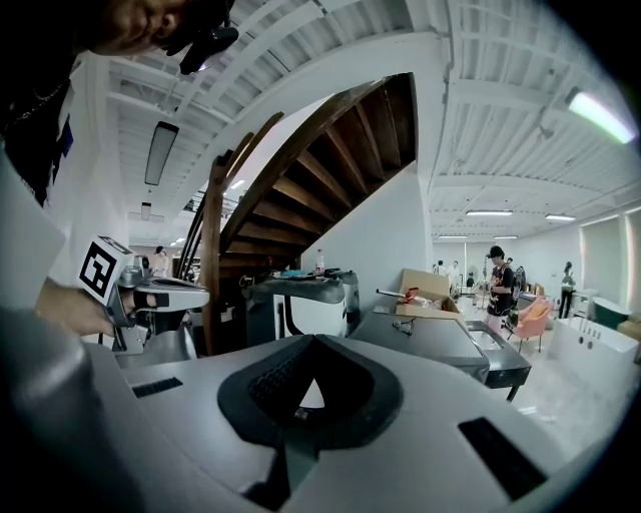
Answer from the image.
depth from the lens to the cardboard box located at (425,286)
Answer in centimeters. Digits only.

150.4

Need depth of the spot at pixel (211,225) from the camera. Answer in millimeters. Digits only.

1254

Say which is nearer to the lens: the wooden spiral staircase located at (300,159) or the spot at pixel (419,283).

wooden spiral staircase located at (300,159)

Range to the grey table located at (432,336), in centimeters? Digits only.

58.5

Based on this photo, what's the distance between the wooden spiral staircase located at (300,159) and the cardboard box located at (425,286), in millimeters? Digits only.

1781

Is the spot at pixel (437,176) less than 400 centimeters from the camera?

Yes

